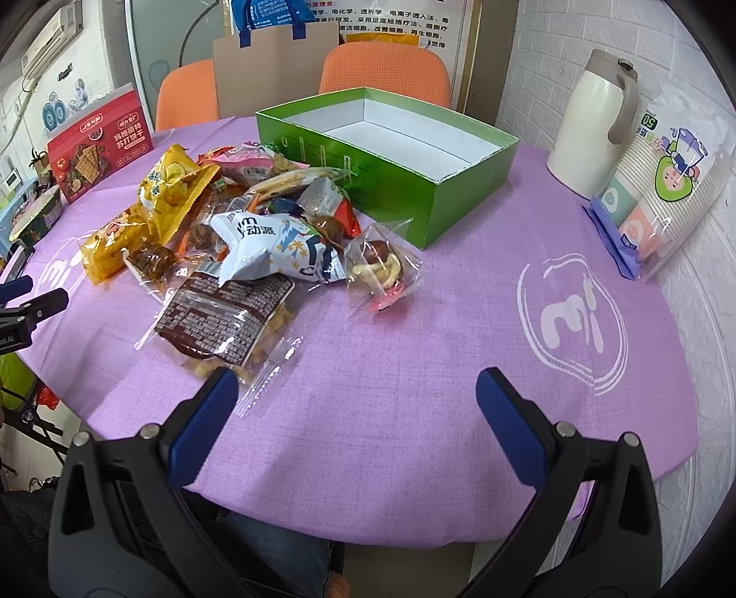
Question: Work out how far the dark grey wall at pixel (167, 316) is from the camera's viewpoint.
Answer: not in frame

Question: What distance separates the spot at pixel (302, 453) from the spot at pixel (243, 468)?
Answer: 0.037 meters

